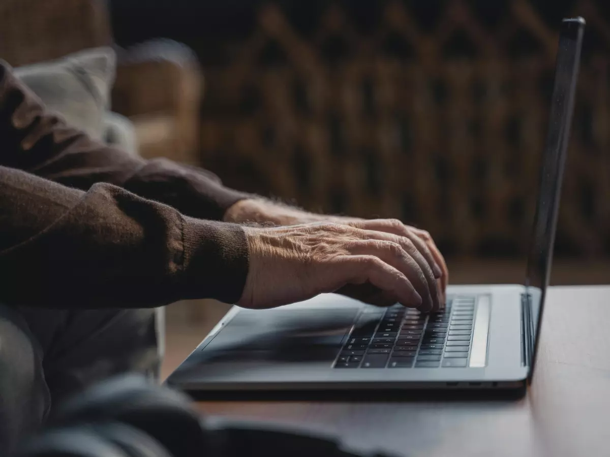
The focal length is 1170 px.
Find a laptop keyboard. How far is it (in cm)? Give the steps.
Position in the image: (411, 337)
Edges: (341, 350), (472, 326)
Size in pixels = √((472 - 341)² + (350 - 326)²) = 133 px
True size ≈ 9.3 cm
Depth = focal length × true size / size in pixels = 1170 × 9.3 / 133 = 81.8 cm
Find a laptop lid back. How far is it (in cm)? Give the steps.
Position in the image: (550, 181)
Edges: (528, 376), (577, 18)
Size in pixels = √((577 - 528)² + (376 - 18)²) = 361 px
True size ≈ 25.0 cm
Depth = focal length × true size / size in pixels = 1170 × 25.0 / 361 = 81.0 cm
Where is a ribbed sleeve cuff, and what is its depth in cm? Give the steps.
Position in the image: (213, 260)
Edges: (208, 220), (219, 300)
Size in pixels = √((219 - 208)² + (300 - 220)²) = 81 px
True size ≈ 5.6 cm
Depth = focal length × true size / size in pixels = 1170 × 5.6 / 81 = 80.9 cm
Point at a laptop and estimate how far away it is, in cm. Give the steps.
Position in the image: (401, 331)
Edges: (185, 389), (554, 225)
Size in pixels = √((554 - 185)² + (389 - 225)²) = 404 px
True size ≈ 27.9 cm
Depth = focal length × true size / size in pixels = 1170 × 27.9 / 404 = 80.8 cm
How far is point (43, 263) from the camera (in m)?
0.788
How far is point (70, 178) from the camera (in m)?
1.081
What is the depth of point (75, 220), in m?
0.795
